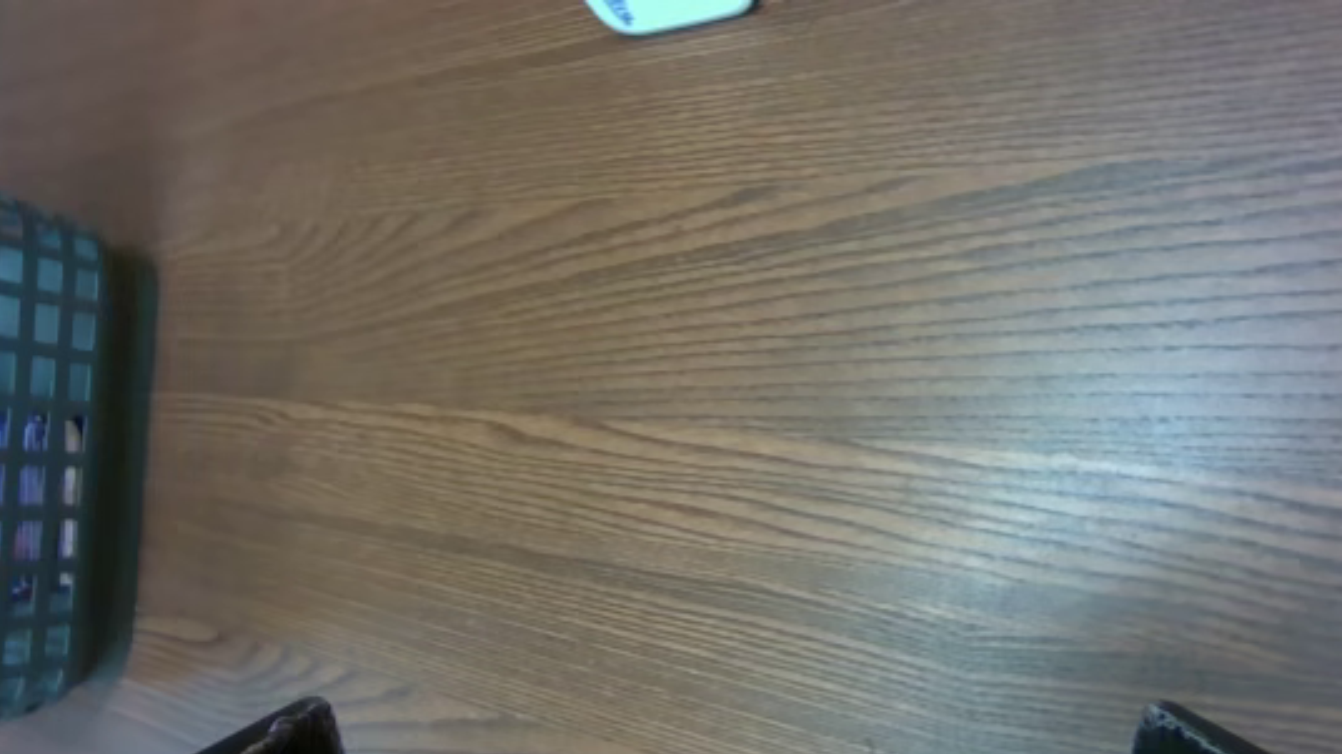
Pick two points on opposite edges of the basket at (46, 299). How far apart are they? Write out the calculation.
Real size ≈ 33.3 cm
Edge pixels: (46, 214), (46, 702)
Apparent size = 702 - 214 = 488 px
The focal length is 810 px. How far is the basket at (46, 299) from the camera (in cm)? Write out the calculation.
Depth = focal length · real size / apparent size = 810 · 33.3 / 488 = 55.3 cm
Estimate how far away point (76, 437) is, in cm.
56.1
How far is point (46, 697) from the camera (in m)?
0.544
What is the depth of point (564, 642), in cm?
42.7
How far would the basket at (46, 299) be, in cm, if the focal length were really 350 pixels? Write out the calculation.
Depth = focal length · real size / apparent size = 350 · 33.3 / 488 = 23.9 cm
